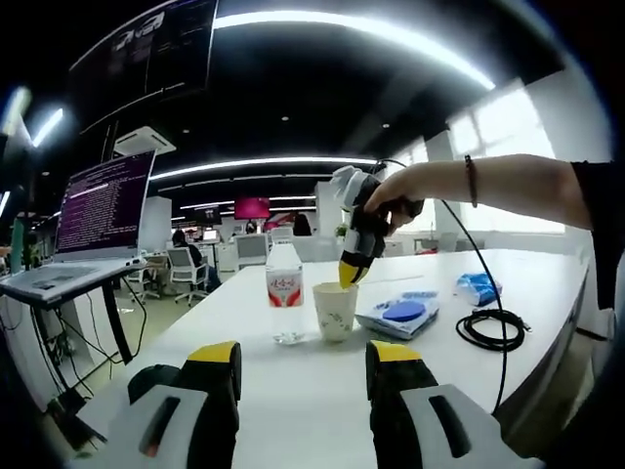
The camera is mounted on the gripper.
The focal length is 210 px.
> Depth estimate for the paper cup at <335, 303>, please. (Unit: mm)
approx. 284 mm
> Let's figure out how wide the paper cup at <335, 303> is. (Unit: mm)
approx. 57 mm
